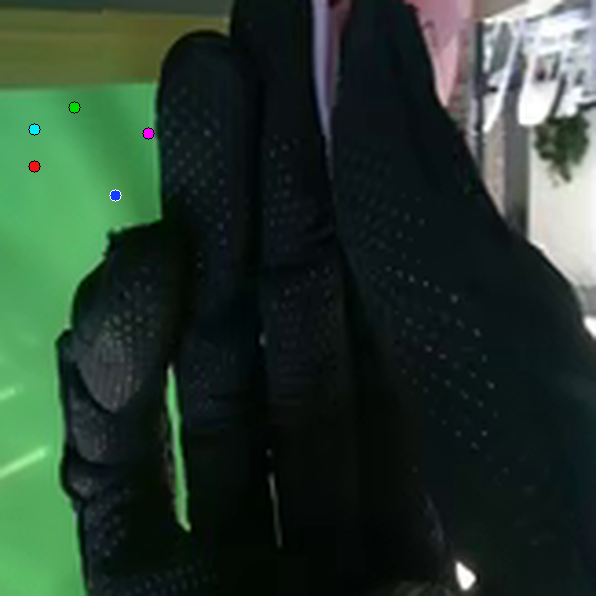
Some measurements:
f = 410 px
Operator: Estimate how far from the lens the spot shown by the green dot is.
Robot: 97.4 cm.
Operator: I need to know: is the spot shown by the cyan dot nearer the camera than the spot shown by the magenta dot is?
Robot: Yes.
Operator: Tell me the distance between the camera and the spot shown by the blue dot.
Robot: 106.3 cm.
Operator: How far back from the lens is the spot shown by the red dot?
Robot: 94.3 cm.
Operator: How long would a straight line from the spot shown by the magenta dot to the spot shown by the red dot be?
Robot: 28.1 cm.
